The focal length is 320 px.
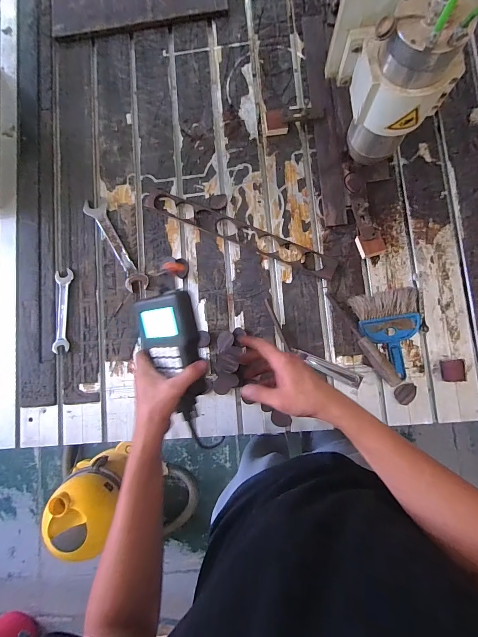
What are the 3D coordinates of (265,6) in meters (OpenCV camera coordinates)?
(0.066, -0.772, 0.804)

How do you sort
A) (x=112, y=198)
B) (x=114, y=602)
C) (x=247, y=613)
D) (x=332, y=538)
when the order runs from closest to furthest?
(x=247, y=613)
(x=332, y=538)
(x=114, y=602)
(x=112, y=198)

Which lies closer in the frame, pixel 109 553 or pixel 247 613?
pixel 247 613

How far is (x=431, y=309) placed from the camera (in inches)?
26.92

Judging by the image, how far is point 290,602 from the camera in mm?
241

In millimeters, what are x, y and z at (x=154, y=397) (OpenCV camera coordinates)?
(-112, 105, 416)

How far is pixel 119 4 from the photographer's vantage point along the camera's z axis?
0.817 metres

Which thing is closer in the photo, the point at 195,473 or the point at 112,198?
the point at 112,198

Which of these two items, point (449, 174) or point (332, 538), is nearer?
point (332, 538)

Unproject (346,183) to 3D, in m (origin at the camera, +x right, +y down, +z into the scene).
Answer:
(0.239, -0.301, 0.720)

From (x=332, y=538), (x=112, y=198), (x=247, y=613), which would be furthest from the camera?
(x=112, y=198)

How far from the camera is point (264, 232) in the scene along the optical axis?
72.4cm

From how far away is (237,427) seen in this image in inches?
26.80

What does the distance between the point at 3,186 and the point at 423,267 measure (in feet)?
3.341

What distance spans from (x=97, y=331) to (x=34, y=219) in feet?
1.072

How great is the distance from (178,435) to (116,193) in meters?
0.585

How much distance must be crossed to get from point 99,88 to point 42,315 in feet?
1.929

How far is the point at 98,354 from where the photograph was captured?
718 mm

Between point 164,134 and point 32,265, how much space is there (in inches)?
17.58

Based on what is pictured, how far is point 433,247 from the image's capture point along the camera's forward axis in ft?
2.300

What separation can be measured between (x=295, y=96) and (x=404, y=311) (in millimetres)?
557

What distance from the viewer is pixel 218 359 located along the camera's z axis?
686 mm

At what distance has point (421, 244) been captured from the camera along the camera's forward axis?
70.4 centimetres
